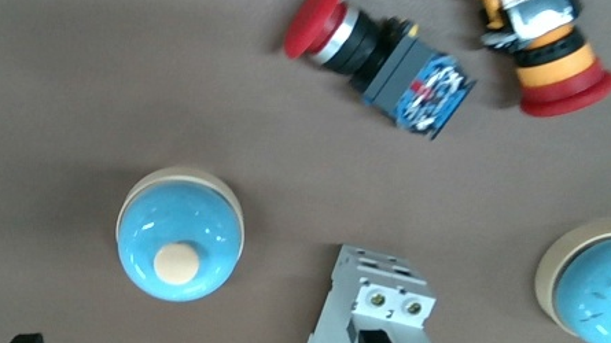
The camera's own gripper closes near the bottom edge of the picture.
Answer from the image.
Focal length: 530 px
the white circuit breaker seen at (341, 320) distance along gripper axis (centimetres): 9
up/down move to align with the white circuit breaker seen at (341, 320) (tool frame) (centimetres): 3 down
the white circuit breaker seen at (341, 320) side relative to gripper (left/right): right
